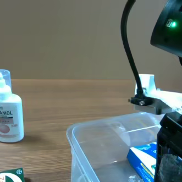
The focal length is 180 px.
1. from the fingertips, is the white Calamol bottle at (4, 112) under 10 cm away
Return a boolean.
False
